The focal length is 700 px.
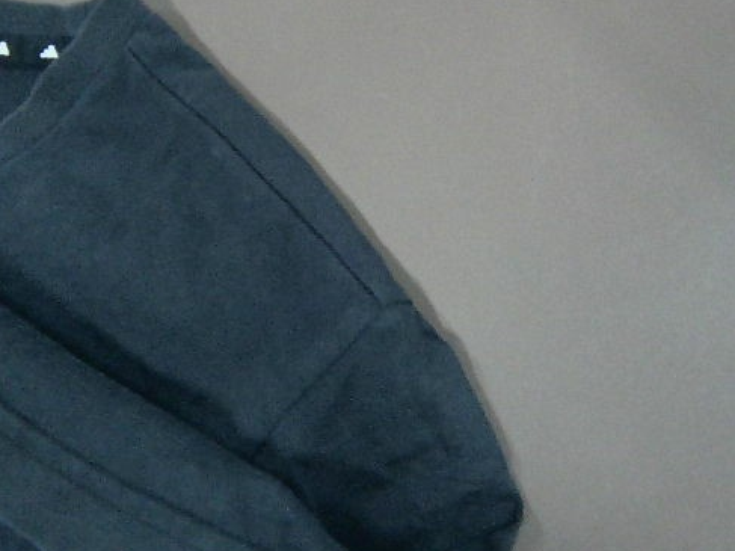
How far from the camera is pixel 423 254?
0.636 ft

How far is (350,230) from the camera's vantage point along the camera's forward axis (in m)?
0.197

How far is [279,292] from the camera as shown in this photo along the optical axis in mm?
196

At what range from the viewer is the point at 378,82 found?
21.3 centimetres

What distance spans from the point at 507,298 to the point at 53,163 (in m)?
0.152

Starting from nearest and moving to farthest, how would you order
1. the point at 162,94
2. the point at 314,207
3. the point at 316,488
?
the point at 316,488, the point at 314,207, the point at 162,94

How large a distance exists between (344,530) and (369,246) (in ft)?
0.246

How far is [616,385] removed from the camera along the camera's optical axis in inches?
6.82

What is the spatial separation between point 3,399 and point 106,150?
84 mm

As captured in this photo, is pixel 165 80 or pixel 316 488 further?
pixel 165 80

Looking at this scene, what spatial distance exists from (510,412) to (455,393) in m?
0.014

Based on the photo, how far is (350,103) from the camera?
0.699 feet

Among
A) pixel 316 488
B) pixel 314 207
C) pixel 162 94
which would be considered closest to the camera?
pixel 316 488

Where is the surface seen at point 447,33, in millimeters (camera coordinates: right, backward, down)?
(24, -213, -73)

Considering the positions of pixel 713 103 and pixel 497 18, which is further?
pixel 497 18

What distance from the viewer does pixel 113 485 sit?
0.181 metres

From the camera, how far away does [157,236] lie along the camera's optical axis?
21.1cm

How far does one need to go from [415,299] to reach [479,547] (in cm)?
6.4

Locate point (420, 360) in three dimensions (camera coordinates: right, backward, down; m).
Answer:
(0.014, -0.182, 0.022)

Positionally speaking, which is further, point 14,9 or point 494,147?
point 14,9

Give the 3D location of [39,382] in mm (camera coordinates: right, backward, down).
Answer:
(-94, -195, 31)

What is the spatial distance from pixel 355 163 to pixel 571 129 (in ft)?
0.200

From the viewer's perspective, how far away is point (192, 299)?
20.2 cm
